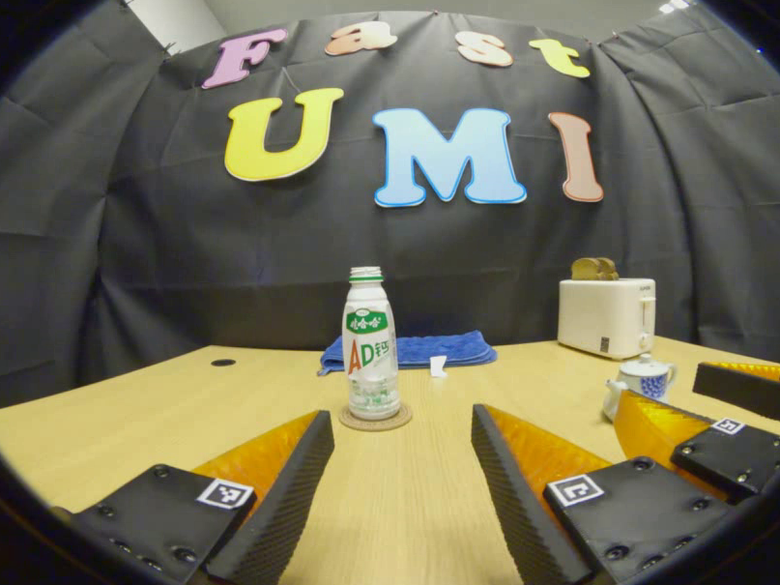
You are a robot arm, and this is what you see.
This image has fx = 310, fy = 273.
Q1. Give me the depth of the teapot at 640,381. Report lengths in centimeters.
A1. ~23.3 cm

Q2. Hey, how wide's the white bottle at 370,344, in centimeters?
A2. ~6.3 cm

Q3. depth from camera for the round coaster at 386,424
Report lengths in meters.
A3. ~0.354 m

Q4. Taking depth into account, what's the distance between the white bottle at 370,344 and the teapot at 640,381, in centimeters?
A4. ~31.0 cm

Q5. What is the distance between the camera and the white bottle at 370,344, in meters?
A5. ~0.345 m

